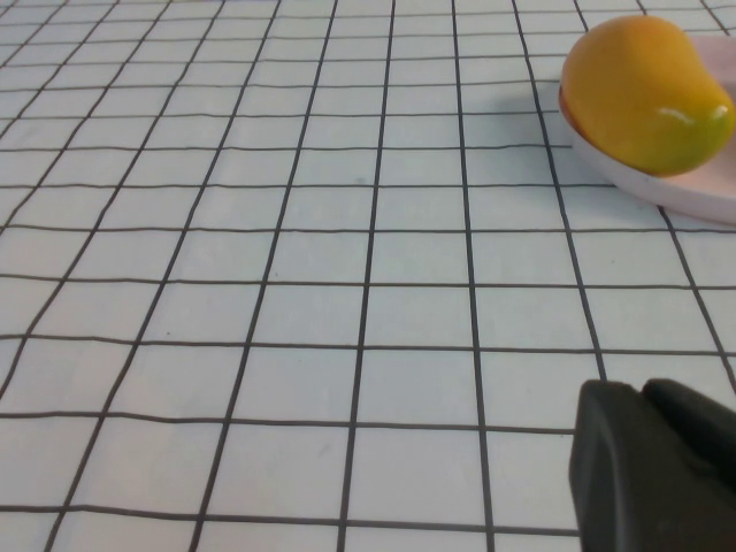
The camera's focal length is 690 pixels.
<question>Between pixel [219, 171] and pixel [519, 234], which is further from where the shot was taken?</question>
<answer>Pixel [219, 171]</answer>
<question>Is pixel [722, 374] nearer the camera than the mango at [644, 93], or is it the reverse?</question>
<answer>Pixel [722, 374]</answer>
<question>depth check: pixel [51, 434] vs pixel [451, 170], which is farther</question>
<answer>Pixel [451, 170]</answer>
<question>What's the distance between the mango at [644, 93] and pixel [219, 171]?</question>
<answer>About 231 mm</answer>
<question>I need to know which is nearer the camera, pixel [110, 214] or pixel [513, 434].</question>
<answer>Pixel [513, 434]</answer>
